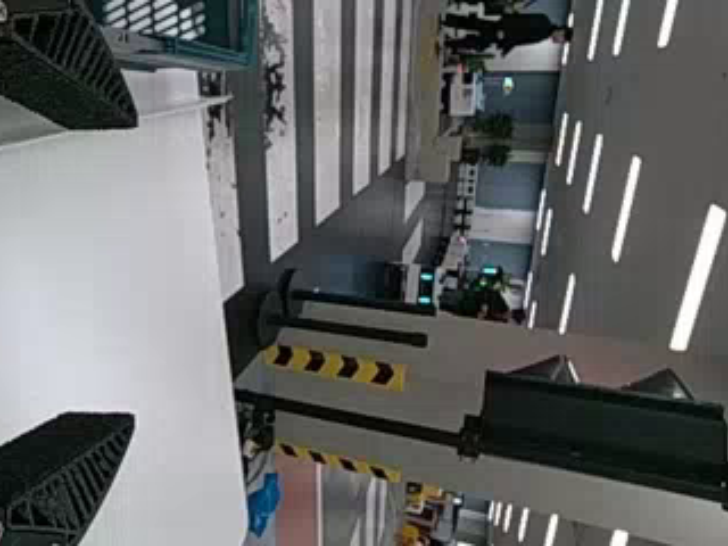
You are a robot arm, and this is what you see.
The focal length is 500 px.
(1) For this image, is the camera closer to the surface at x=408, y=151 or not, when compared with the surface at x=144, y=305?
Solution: No
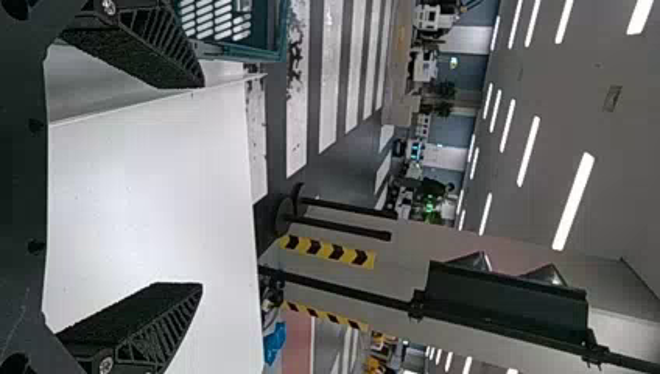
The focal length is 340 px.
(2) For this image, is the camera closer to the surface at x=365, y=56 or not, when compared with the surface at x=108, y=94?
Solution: No
